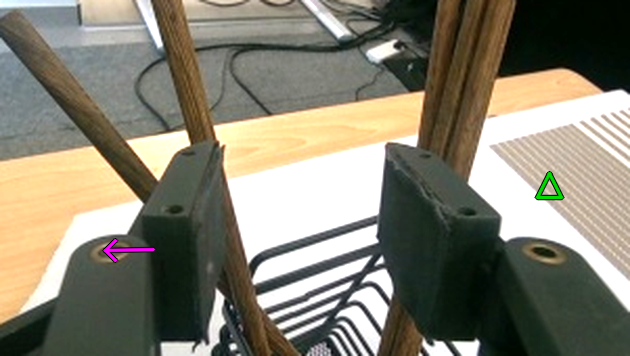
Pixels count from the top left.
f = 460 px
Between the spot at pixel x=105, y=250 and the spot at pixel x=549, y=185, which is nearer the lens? spot at pixel x=105, y=250
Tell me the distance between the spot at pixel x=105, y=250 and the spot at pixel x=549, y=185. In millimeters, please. 465
